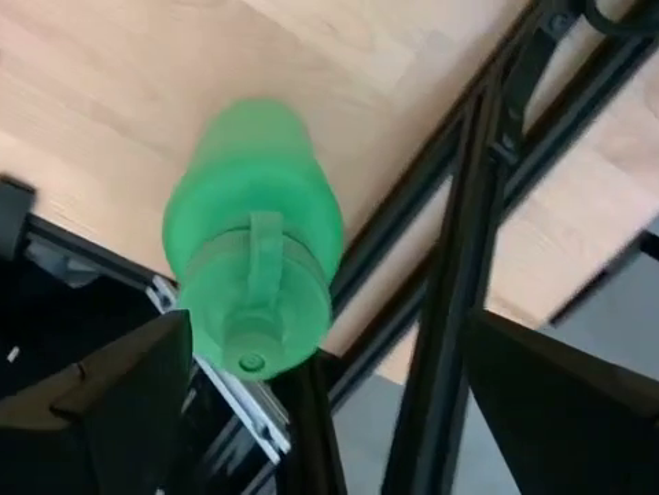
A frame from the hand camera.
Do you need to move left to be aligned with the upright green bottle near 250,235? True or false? true
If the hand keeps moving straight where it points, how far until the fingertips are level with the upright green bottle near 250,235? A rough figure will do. Close to 0.02 metres.
